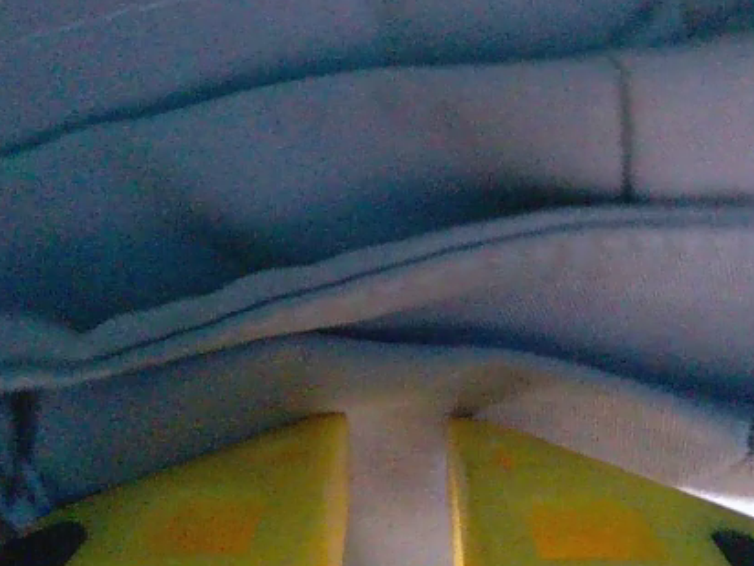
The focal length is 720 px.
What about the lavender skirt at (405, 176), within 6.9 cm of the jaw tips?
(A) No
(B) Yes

(B) Yes

